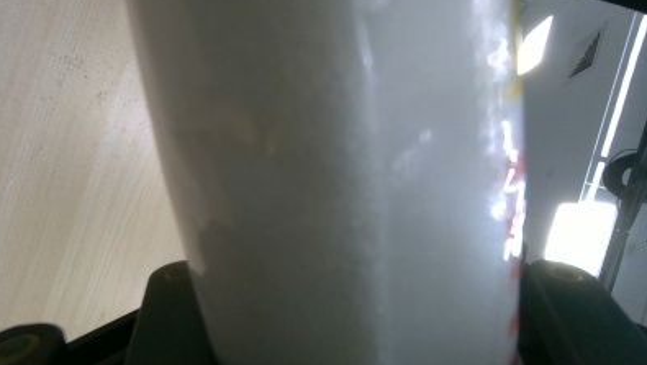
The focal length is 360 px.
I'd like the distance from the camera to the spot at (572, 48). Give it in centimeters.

roughly 103.2 cm

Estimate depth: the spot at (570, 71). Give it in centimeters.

roughly 103.1 cm

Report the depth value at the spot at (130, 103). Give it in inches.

roughly 9.2 in

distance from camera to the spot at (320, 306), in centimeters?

roughly 5.2 cm

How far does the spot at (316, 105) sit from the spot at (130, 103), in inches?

roughly 9.1 in

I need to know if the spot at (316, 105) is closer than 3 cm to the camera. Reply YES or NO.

NO

